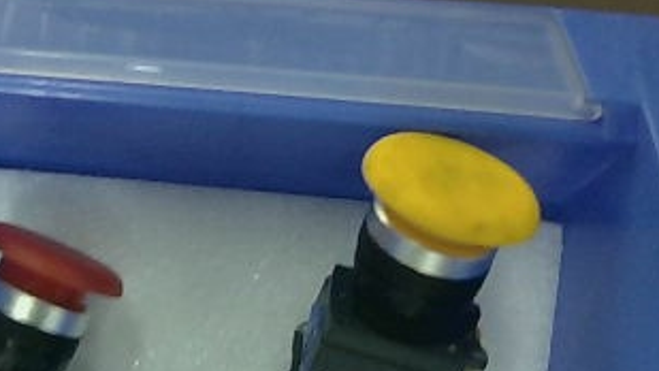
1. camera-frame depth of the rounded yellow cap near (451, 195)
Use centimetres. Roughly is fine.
~20 cm
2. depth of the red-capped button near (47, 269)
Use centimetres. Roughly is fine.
~23 cm
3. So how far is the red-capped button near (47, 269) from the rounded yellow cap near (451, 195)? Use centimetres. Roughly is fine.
~9 cm
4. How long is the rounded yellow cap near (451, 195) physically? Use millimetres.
~37 mm
